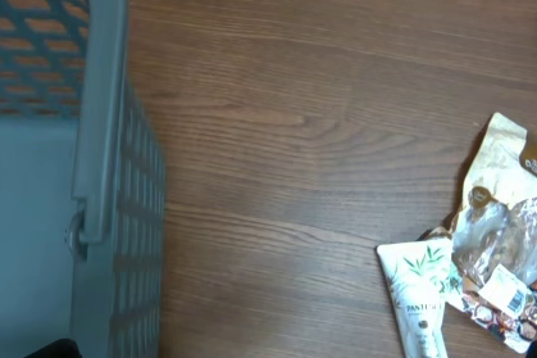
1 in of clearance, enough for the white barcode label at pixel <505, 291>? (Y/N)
N
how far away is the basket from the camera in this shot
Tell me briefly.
Depth: 17.4 in.
